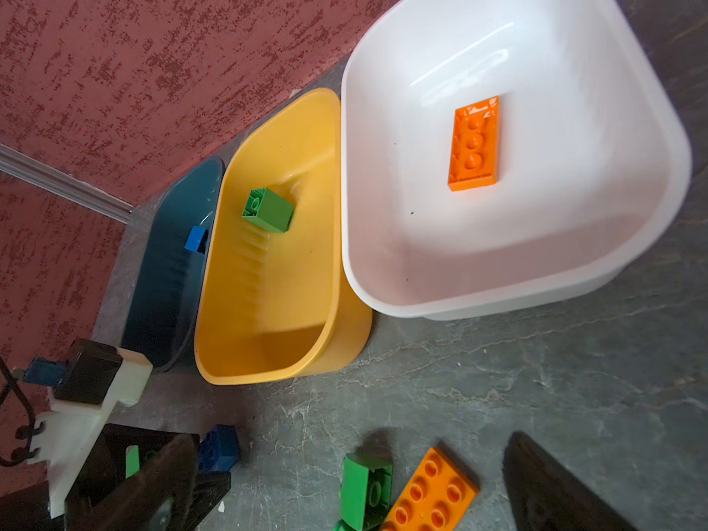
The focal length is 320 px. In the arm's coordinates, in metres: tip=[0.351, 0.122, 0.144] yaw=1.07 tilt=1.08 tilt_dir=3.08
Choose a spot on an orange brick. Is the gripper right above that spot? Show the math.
Orange brick: at (421, 521)
Going straight down, the gripper lands at: (478, 446)
Offset right in the picture ≈ -0.036 m
Offset up in the picture ≈ -0.037 m
Picture right, in the arm's axes = (cos(yaw), sin(yaw)) = (cos(1.07), sin(1.07)) = (0.480, 0.877)
Picture up, in the arm's axes = (-sin(yaw), cos(yaw)) = (-0.877, 0.480)
Move = offset right · picture right + offset up · picture up = -0.036 · (0.480, 0.877) + (-0.037) · (-0.877, 0.480) = (0.015, -0.049) m
Goal = tip + move = (0.351, 0.122) + (0.015, -0.049) = (0.366, 0.073) m
Length of the move = √(0.015² + (-0.049)²) = 0.051 m
Lined up (within 0.02 m)? 0.051 ≥ 0.02, so no
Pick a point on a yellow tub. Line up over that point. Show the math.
Yellow tub: at (283, 318)
Going straight down, the gripper lands at: (478, 446)
Offset right in the picture ≈ -0.166 m
Offset up in the picture ≈ 0.105 m
Picture right, in the arm's axes = (cos(yaw), sin(yaw)) = (cos(1.07), sin(1.07)) = (0.480, 0.877)
Picture up, in the arm's axes = (-sin(yaw), cos(yaw)) = (-0.877, 0.480)
Move = offset right · picture right + offset up · picture up = -0.166 · (0.480, 0.877) + 0.105 · (-0.877, 0.480) = (-0.172, -0.095) m
Goal = tip + move = (0.351, 0.122) + (-0.172, -0.095) = (0.179, 0.027) m
Length of the move = √((-0.172)² + (-0.095)²) = 0.196 m
Lined up already (within 0.02 m)? 0.196 ≥ 0.02, so no
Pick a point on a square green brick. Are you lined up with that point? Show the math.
Square green brick: at (268, 212)
Going straight down, the gripper lands at: (478, 446)
Offset right in the picture ≈ -0.163 m
Offset up in the picture ≈ 0.204 m
Picture right, in the arm's axes = (cos(yaw), sin(yaw)) = (cos(1.07), sin(1.07)) = (0.480, 0.877)
Picture up, in the arm's axes = (-sin(yaw), cos(yaw)) = (-0.877, 0.480)
Move = offset right · picture right + offset up · picture up = -0.163 · (0.480, 0.877) + 0.204 · (-0.877, 0.480) = (-0.257, -0.045) m
Goal = tip + move = (0.351, 0.122) + (-0.257, -0.045) = (0.094, 0.077) m
Length of the move = √((-0.257)² + (-0.045)²) = 0.261 m
Lined up (within 0.02 m)? 0.261 ≥ 0.02, so no
